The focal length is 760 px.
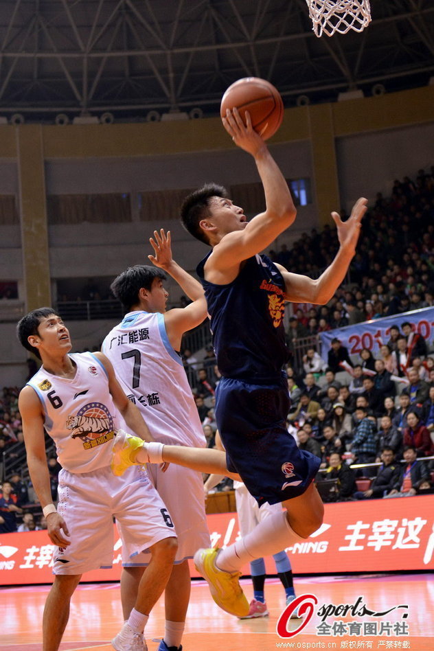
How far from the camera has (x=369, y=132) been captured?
23.1 metres

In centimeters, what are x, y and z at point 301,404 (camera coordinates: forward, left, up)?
(1415, -156, -147)

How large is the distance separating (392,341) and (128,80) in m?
13.9

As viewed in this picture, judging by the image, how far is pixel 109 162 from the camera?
24.1 m

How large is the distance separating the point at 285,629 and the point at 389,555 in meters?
3.55

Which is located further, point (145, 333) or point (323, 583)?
point (323, 583)

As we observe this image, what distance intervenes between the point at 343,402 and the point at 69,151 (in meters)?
14.0

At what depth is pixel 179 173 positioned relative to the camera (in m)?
24.2

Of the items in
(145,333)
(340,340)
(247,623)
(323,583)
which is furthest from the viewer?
(340,340)

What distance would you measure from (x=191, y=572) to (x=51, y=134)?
1689 centimetres

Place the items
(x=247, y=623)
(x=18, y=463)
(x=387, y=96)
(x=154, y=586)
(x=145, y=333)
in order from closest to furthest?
(x=154, y=586)
(x=145, y=333)
(x=247, y=623)
(x=18, y=463)
(x=387, y=96)

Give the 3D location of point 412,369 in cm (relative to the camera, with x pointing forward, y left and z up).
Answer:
(1245, -319, -71)

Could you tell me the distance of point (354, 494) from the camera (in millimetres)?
10695

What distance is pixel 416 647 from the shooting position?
14.2ft

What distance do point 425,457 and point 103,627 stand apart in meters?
5.78

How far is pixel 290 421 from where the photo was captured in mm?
14086

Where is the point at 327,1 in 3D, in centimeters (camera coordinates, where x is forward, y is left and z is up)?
(745, -108, 317)

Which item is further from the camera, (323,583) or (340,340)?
(340,340)

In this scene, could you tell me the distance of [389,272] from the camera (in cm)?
1777

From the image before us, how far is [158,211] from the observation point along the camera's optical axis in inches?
955

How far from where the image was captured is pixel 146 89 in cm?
2420

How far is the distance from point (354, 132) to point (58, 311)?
10.5m

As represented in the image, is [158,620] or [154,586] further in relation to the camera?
[158,620]
